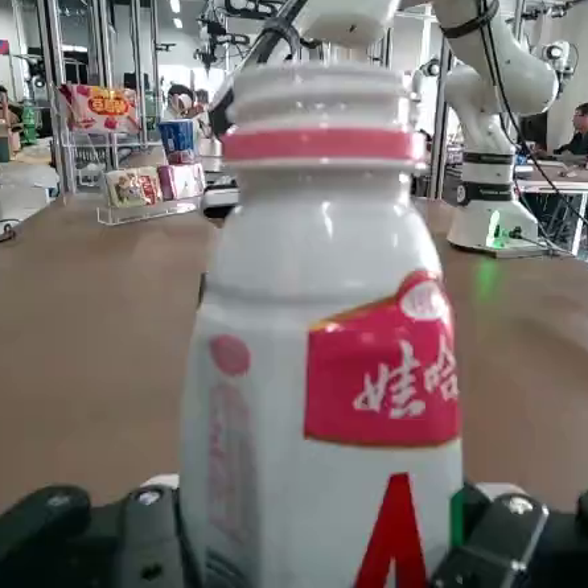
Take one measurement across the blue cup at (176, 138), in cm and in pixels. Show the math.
Real span ≈ 10.5 cm
Edges: (175, 121), (179, 163)
Span in pixels = √((179 − 175)² + (163 − 121)²) = 42 px
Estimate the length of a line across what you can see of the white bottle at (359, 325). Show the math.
Real span ≈ 4.6 cm
Edges: (196, 325), (451, 325)
Span in pixels = 451 − 196 = 255 px
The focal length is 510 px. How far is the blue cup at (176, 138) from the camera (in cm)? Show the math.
Distance = focal length × real span / span in pixels = 510 × 10.5 / 42 = 127.5 cm
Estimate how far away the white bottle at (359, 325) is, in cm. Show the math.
Distance = focal length × real span / span in pixels = 510 × 4.6 / 255 = 9.2 cm
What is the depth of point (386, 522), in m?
0.087
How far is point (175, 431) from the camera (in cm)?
43.9
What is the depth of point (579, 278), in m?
0.964
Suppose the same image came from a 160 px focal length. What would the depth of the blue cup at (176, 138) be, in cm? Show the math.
Distance = focal length × real span / span in pixels = 160 × 10.5 / 42 = 40.0 cm
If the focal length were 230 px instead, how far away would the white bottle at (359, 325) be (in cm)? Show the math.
Distance = focal length × real span / span in pixels = 230 × 4.6 / 255 = 4.1 cm
